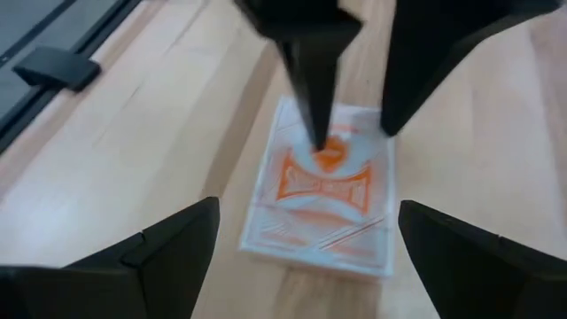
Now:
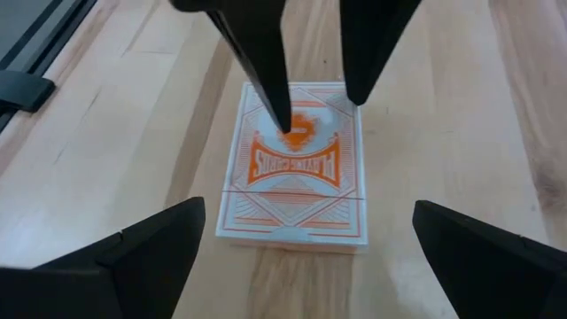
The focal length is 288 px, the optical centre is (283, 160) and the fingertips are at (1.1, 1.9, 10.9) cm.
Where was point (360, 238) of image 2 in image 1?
[382, 269]
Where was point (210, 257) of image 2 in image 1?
[236, 269]
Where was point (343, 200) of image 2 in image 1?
[370, 229]
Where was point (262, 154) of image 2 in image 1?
[294, 171]
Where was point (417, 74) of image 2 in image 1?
[452, 113]
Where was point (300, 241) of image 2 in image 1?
[324, 264]
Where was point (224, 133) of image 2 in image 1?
[259, 144]
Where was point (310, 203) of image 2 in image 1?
[337, 227]
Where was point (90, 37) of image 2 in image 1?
[139, 27]
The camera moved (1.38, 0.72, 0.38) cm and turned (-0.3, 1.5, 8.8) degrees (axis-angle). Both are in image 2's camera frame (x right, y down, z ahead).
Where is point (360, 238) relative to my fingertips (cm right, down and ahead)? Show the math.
Same point in image 1: (382, 269)
Lens distortion: small
With the camera's turn undone = (382, 269) rotated by (0.3, -1.5, -8.8) degrees = (389, 251)
Disparity in x = 389 - 360 = 29 px
Pixels from centre = 389 - 283 = 106 px
Depth = (focal length × move right - pixels from centre × move ahead) / disparity = (288 × 1.38 - 106 × 0.38) / 29 = (397.44 - 40.28) / 29 = 357.16 / 29 = 12.3 cm
Right of the camera = (x - centre x) × depth / focal length = (360 - 283) × 12.3 / 288 = 3.3 cm
Down from the camera = (y - centre y) × depth / focal length = (238 - 160) × 12.3 / 288 = 3.3 cm
From the fingertips = (right, down, depth) - fingertips = (3.3, 3.3, 12.3) - (1.1, 1.9, 10.9) = (2.2, 1.4, 1.4) cm
Would the fingertips close on that exact spot? no
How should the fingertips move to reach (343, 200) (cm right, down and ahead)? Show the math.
Same point in image 1: (370, 229)
Lens distortion: small
With the camera's turn undone = (370, 229) rotated by (0.3, -1.5, -8.8) degrees = (371, 213)
Disparity in x = 371 - 343 = 28 px
Pixels from centre = 371 - 283 = 88 px
Depth = (focal length × move right - pixels from centre × move ahead) / disparity = (288 × 1.38 - 88 × 0.38) / 28 = (397.44 - 33.44) / 28 = 364 / 28 = 13.0 cm
Right of the camera = (x - centre x) × depth / focal length = (343 - 283) × 13.0 / 288 = 2.7 cm
Down from the camera = (y - centre y) × depth / focal length = (200 - 160) × 13.0 / 288 = 1.8 cm
From the fingertips = (right, down, depth) - fingertips = (2.7, 1.8, 13.0) - (1.1, 1.9, 10.9) = (1.6, -0.1, 2.1) cm
Would the fingertips close on that exact spot? no
